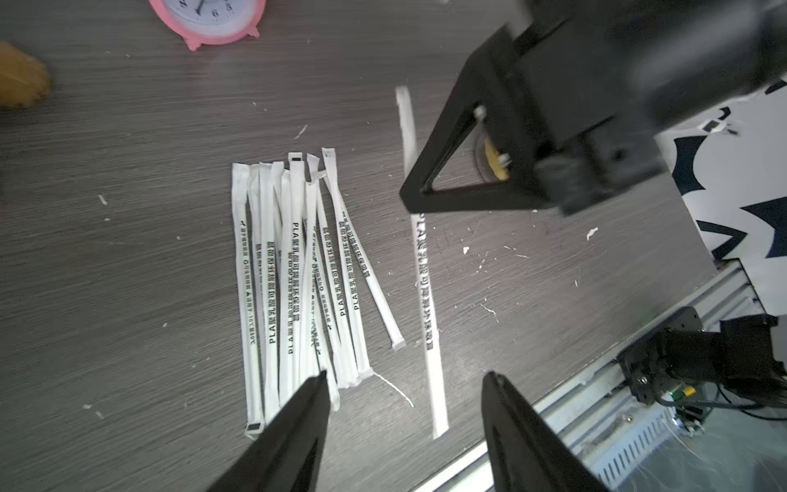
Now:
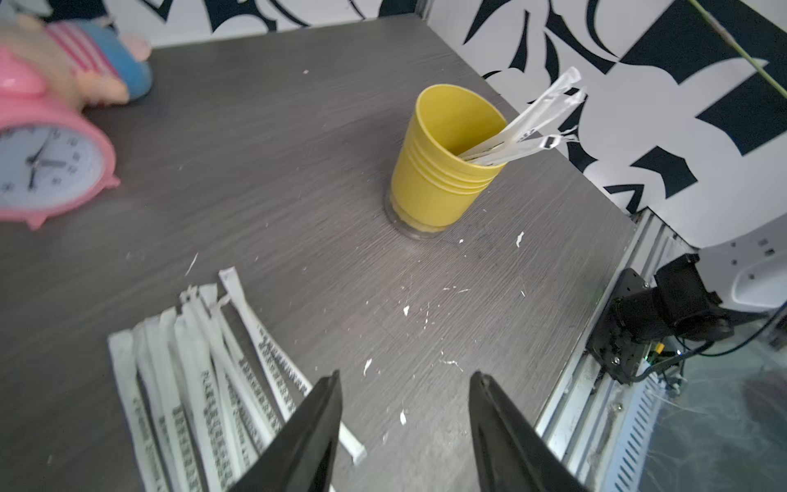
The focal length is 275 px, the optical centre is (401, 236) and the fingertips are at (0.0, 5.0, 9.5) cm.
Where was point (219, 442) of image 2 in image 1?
[294, 282]
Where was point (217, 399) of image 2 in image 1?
[300, 249]
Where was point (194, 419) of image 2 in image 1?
[281, 256]
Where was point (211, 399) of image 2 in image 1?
[295, 246]
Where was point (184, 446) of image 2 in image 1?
[270, 273]
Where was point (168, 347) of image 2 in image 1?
[274, 191]
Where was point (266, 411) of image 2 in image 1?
[333, 276]
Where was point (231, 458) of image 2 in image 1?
[301, 298]
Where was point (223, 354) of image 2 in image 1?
[313, 216]
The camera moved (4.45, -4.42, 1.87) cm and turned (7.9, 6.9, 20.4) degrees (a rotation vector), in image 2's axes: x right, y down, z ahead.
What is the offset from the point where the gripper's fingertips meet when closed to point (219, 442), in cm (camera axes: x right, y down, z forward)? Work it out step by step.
Same point in image 1: (294, 282)
Lens distortion: small, but non-square pixels can throw off triangulation
Depth ≈ 22.8 cm
Right of the camera ≈ -15.1 cm
Down from the camera ≈ 16.1 cm
From the fingertips = (right, down, depth) − fingertips = (-15.1, 16.1, 22.8) − (0.0, 5.0, 9.5) = (-15.1, 11.1, 13.3) cm
Between the fingers? no
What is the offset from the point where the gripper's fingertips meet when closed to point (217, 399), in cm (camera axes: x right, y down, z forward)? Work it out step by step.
Same point in image 1: (300, 249)
Lens distortion: small, but non-square pixels can throw off triangulation
Depth ≈ 23.9 cm
Right of the camera ≈ -16.0 cm
Down from the camera ≈ 13.4 cm
From the fingertips = (right, down, depth) − fingertips = (-16.0, 13.4, 23.9) − (0.0, 5.0, 9.5) = (-16.0, 8.4, 14.4) cm
Between the fingers? no
